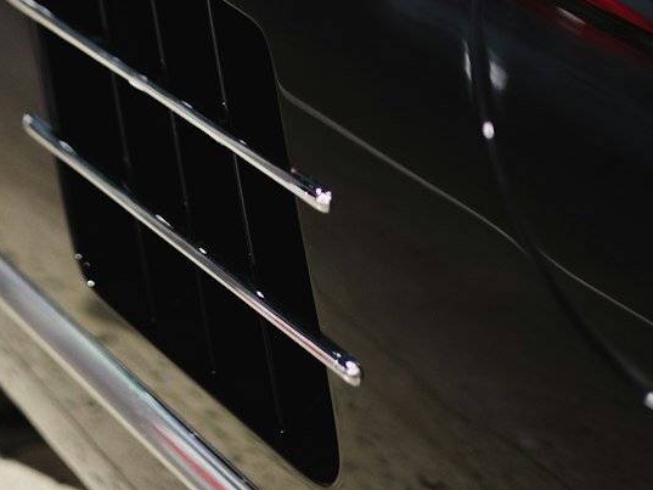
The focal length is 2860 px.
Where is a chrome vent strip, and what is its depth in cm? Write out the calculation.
Position in the image: (196, 253)
Endpoints: (24, 118), (359, 384)
Apparent span = √((359 - 24)² + (384 - 118)²) = 428 px
True span ≈ 25.9 cm
Depth = focal length · true span / apparent span = 2860 · 25.9 / 428 = 173.1 cm
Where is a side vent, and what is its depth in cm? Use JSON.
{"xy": [179, 173], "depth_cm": 178.7}
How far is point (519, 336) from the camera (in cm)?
149.5
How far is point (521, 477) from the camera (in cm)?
152.1
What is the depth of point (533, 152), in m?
1.47
